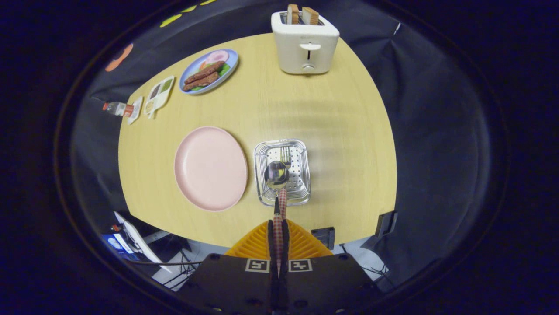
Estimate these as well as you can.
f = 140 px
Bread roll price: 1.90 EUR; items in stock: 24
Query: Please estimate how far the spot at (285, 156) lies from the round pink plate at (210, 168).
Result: 18.0 cm
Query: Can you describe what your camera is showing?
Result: A gripper reaches over a light wooden table that holds a toaster with bread in it, an empty pink plate, a metal basket with utensils and a blue plate of food.
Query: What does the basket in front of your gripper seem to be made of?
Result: Shiny metal
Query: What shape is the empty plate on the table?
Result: It is round, though it looks slightly oval in this view.
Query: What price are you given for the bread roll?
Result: The bread roll costs 1.90 EUR.
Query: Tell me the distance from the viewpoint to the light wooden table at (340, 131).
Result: 29.3 cm
